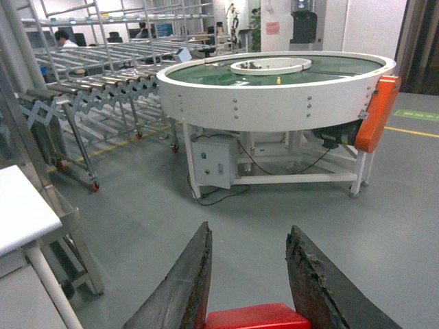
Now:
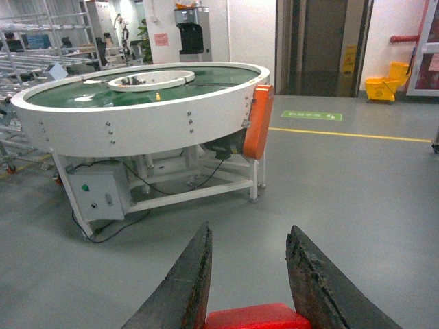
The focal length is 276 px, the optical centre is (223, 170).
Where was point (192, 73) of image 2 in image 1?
[309, 61]
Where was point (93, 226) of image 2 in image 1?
[202, 190]
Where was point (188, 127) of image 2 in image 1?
[306, 111]
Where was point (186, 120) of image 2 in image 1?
[306, 104]
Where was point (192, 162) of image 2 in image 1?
[294, 148]
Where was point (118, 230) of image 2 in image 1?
[221, 198]
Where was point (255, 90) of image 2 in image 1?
[379, 80]
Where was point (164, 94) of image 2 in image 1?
[283, 78]
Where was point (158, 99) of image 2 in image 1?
[279, 83]
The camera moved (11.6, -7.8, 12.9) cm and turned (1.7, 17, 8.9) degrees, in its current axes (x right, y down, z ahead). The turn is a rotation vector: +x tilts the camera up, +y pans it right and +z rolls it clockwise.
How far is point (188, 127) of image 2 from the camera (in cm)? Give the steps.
Same point in image 1: (306, 111)
Lens distortion: small
Corrected for the turn = (306, 111) rotated by (-1.7, -17, -8.9) degrees = (213, 116)
Parallax in x = 213 - 188 = 25 px
Pixels from centre = 213 - 223 = -10 px
Depth = (focal length * move right - pixels from centre * move ahead) / parallax = (276 * 11.6 - (-10) * 12.9) / 25 = (3201.6 - (-129)) / 25 = 3330.6 / 25 = 133.2 cm
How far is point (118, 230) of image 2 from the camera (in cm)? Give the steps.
Same point in image 1: (221, 198)
Lens distortion: small
Corrected for the turn = (221, 198) rotated by (-1.7, -17, -8.9) degrees = (142, 214)
Parallax in x = 142 - 118 = 24 px
Pixels from centre = 142 - 223 = -81 px
Depth = (focal length * move right - pixels from centre * move ahead) / parallax = (276 * 11.6 - (-81) * 12.9) / 24 = (3201.6 - (-1044.9)) / 24 = 4246.5 / 24 = 176.9 cm
